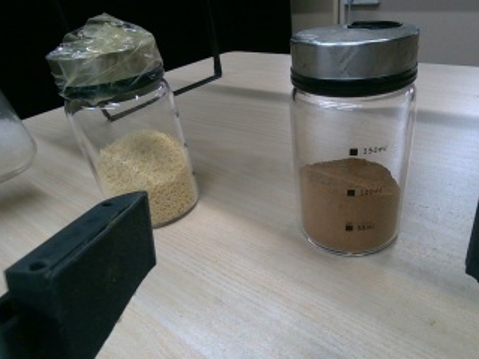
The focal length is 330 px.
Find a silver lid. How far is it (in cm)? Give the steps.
Position in the image: (362, 50)
Opposite edges: (292, 54), (416, 47)
Size in the image = √((416 − 292)² + (54 − 47)²) = 124 px
Actual size ≈ 4.9 cm
Distance from the camera = focal length × actual size / size in the image = 330 × 4.9 / 124 = 13.0 cm
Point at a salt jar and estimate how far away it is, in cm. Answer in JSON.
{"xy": [105, 62], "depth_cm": 15.7}
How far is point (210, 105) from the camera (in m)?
0.397
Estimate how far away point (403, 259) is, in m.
0.171
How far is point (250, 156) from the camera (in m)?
0.281
